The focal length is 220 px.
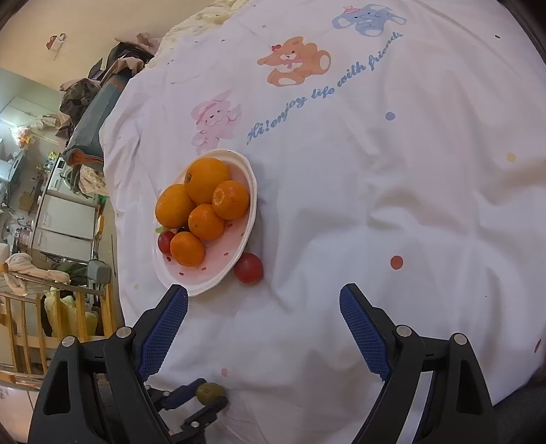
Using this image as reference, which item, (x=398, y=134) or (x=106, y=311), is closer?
(x=398, y=134)

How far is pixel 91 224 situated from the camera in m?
1.984

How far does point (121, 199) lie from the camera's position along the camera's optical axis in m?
0.389

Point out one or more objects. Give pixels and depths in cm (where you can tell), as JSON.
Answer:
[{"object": "wooden rack", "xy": [58, 319]}, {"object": "red fruit", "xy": [165, 240], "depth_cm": 28.2}, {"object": "sheet", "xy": [380, 205], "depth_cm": 17.4}, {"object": "white oval plate", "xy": [206, 285], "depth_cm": 22.4}, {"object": "green fruit", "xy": [210, 391], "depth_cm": 17.5}]

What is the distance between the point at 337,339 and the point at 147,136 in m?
0.564

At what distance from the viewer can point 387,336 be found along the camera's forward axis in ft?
0.223

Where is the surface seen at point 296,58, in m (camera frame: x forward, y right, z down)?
(0.271, 0.038, -0.252)

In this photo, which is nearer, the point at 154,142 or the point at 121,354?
the point at 121,354

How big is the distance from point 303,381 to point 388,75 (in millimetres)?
316

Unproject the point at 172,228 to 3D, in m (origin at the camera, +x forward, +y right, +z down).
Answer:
(0.283, -0.139, 0.009)

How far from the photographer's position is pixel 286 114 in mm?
250

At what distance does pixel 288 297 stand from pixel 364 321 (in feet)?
0.378

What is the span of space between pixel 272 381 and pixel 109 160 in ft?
1.965

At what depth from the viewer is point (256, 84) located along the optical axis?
0.299 metres

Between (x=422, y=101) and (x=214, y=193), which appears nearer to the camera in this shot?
(x=422, y=101)

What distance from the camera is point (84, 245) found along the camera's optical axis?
1.804 metres

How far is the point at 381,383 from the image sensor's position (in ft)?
0.407

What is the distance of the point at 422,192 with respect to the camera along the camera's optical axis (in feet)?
0.497
